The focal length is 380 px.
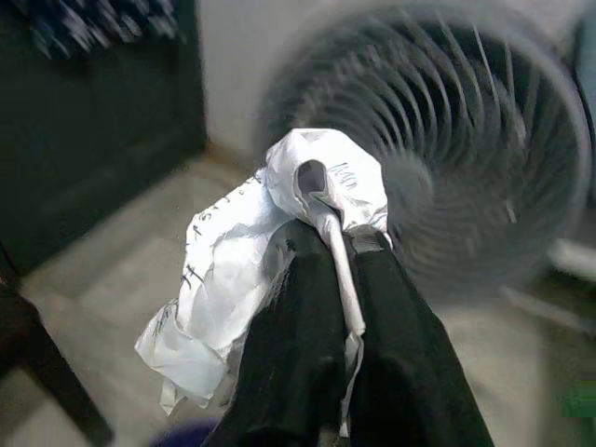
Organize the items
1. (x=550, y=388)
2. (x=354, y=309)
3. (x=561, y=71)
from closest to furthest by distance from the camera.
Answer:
(x=354, y=309)
(x=561, y=71)
(x=550, y=388)

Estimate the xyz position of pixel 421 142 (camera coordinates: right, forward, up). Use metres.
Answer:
(0.093, 0.284, 0.059)

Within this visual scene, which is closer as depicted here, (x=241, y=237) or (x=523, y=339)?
(x=241, y=237)

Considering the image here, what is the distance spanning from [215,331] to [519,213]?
0.260 metres

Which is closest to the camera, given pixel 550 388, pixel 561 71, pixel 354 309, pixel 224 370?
pixel 354 309

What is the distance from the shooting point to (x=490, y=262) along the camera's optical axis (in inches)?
11.80

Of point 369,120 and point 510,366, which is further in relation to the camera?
point 510,366

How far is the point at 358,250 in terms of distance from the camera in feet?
0.252

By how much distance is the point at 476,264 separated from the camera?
0.998 ft

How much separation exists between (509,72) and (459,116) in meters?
0.040

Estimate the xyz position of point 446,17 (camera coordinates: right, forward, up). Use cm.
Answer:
(9.7, 24.7, 13.3)

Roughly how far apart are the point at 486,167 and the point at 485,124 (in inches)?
1.21

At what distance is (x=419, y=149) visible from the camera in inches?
11.30

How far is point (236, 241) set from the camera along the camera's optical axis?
0.111 meters

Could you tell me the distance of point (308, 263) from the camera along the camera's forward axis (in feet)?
0.232

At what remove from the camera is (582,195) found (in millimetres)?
260

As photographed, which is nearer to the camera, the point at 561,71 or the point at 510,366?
the point at 561,71

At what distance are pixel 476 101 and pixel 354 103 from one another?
3.37 inches

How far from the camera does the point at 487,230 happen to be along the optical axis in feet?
0.957

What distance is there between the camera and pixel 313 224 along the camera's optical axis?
0.287 feet

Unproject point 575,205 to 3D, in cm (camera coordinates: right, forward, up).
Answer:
(19.3, 26.2, 1.1)

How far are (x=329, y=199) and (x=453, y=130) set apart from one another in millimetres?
222

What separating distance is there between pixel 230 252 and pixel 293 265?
0.042m
